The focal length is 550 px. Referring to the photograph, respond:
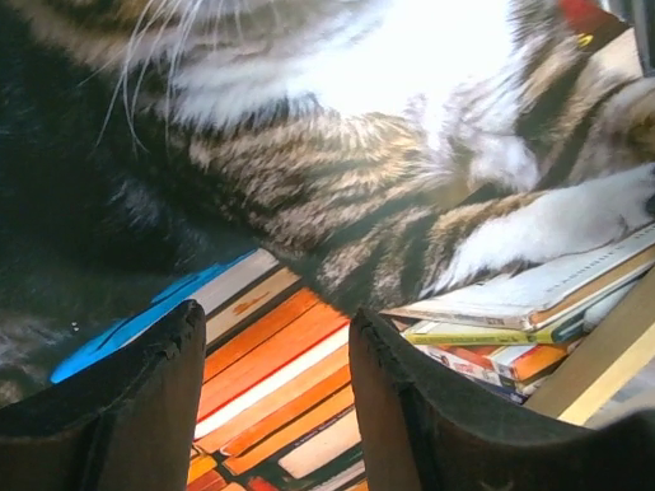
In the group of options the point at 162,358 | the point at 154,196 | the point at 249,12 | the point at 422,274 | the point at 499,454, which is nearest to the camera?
the point at 499,454

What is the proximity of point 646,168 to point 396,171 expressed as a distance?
0.082m

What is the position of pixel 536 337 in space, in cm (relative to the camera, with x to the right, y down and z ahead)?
(7.8, 3.5, 21.3)

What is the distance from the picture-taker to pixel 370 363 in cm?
11.2

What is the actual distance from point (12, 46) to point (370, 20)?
0.080 meters

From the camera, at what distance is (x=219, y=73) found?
0.127 meters

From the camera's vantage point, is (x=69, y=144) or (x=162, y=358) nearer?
(x=162, y=358)

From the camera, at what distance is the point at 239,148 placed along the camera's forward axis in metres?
0.140

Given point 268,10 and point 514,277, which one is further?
point 514,277

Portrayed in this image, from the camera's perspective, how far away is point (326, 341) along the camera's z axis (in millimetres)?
189

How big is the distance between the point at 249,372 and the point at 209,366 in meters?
0.014

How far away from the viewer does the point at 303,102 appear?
0.447 ft

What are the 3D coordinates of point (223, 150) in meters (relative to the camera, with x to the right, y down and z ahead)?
(-0.027, -0.024, 0.139)

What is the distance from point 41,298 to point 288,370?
0.085 metres

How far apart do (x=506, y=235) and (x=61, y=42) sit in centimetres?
13.7

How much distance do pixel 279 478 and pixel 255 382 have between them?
0.064 m

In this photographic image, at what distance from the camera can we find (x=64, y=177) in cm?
13.3

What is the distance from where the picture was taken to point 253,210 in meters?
0.151

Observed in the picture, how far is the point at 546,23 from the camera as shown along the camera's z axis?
140 mm

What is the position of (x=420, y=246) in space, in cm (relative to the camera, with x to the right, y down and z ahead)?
(2.8, 0.0, 17.3)

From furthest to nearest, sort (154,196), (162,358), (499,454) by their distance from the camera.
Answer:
(154,196), (162,358), (499,454)

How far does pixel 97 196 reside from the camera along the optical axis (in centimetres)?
13.8

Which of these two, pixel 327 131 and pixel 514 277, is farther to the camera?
pixel 514 277
